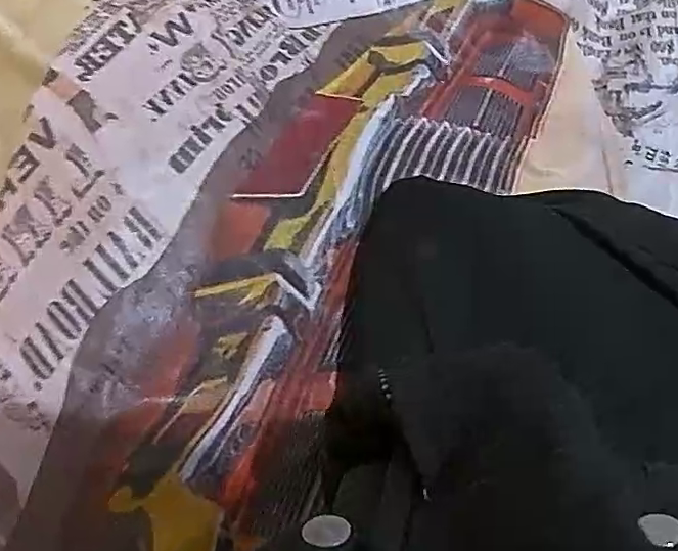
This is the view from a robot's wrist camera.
From the lens, pixel (111, 541) is about 16.4cm away.
Given pixel (618, 19) and pixel (241, 143), the farther one from the lens is pixel (618, 19).
Of the two, pixel (389, 40) and pixel (121, 359), the farther is pixel (389, 40).
The 3D distance between pixel (111, 541) and pixel (241, 143) comes to 13.7cm.
The range from the camera to pixel (327, 85) is 23.7cm.
From pixel (389, 40) to pixel (618, 19) it is 12.2cm.
Pixel (121, 359) and pixel (342, 277) are 8.1cm apart.
The distance between the camera and pixel (342, 277) comes out to 21.9cm.
